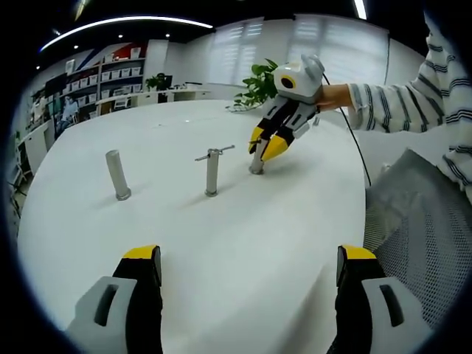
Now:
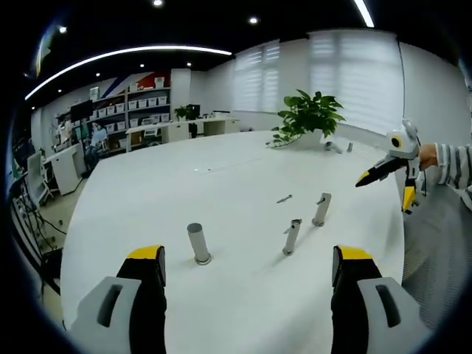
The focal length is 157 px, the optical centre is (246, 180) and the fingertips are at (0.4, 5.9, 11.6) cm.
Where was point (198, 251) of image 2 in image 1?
[118, 186]
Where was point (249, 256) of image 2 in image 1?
[169, 193]
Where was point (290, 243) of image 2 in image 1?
[211, 180]
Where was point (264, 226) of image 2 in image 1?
[194, 168]
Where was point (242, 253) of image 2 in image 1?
[162, 190]
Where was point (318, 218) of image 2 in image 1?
[255, 164]
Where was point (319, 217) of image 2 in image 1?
[256, 164]
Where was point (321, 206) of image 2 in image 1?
[256, 153]
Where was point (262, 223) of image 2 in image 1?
[194, 166]
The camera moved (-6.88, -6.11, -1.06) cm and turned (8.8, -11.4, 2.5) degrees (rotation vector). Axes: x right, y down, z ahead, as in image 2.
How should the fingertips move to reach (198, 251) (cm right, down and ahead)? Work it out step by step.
Match in image 1: (118, 186)
Lens distortion: too large to triangulate
Depth by eye ≈ 18.6 cm
Right of the camera ≈ -6.4 cm
Down from the camera ≈ 9.5 cm
Offset = (right, down, depth) − fingertips = (-6.4, 9.5, 18.6) − (0.4, 5.9, 11.6) = (-6.8, 3.6, 7.0) cm
Between the fingers? no
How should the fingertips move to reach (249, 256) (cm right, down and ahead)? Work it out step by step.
Match in image 1: (169, 193)
Lens distortion: too large to triangulate
Depth by eye ≈ 21.5 cm
Right of the camera ≈ 0.4 cm
Down from the camera ≈ 11.3 cm
Offset = (right, down, depth) − fingertips = (0.4, 11.3, 21.5) − (0.4, 5.9, 11.6) = (0.0, 5.4, 9.9) cm
Between the fingers? no
